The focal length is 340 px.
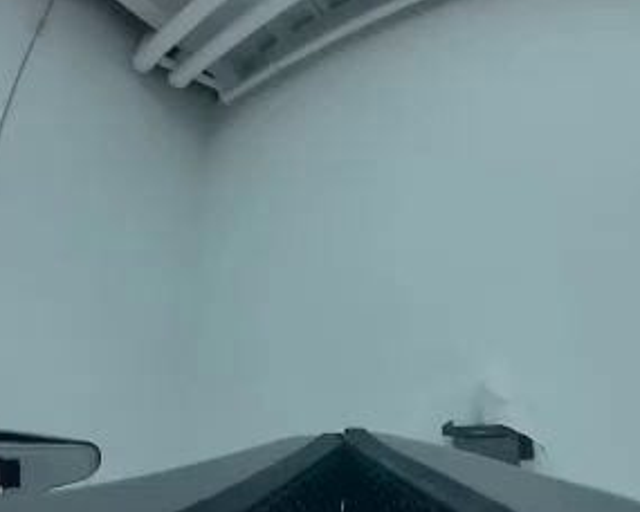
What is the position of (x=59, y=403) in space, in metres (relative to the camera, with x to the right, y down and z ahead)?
(-0.756, 0.415, 0.803)

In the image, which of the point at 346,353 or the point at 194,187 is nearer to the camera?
the point at 346,353

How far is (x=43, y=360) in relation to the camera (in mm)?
805

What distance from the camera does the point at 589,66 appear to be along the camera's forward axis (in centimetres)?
70.2

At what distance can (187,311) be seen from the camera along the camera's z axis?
127.0 centimetres

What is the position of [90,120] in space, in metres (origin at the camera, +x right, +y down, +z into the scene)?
(-0.857, -0.508, 1.101)

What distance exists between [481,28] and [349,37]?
55.8cm

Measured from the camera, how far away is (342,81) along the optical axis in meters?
1.205

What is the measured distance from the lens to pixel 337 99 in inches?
46.80

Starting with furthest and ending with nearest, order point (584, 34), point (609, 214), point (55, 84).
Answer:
point (55, 84) → point (584, 34) → point (609, 214)

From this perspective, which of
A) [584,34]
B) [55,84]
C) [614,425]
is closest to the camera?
[614,425]

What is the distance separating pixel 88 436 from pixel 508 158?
1413 millimetres

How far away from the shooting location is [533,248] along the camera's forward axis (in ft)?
2.253

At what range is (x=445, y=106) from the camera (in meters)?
0.925

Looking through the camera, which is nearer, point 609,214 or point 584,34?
point 609,214

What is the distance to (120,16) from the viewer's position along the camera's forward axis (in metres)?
1.272

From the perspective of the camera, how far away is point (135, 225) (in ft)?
3.874

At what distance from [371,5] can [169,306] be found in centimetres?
150.0

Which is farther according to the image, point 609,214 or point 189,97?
point 189,97

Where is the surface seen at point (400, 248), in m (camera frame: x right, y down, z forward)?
(0.213, -0.021, 0.875)

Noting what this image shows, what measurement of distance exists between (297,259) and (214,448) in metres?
0.702

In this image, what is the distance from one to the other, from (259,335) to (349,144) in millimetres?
687

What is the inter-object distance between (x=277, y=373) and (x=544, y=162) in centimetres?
93.2
